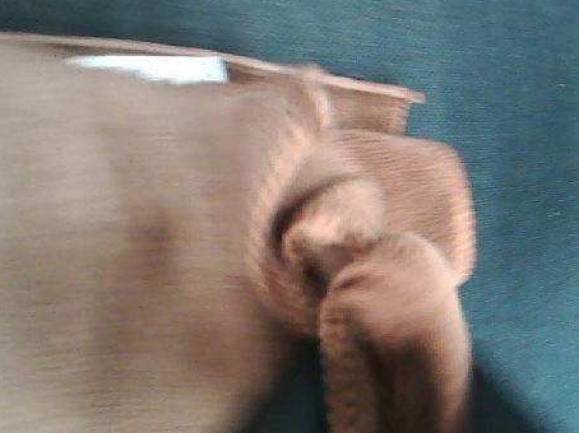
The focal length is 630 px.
(1) Work out how far the gripper fingertips are from the tag located at x=174, y=69. In metres, please. Answer in a sentence.
Solution: The Euclidean distance from the gripper fingertips to the tag located at x=174, y=69 is 0.107m.
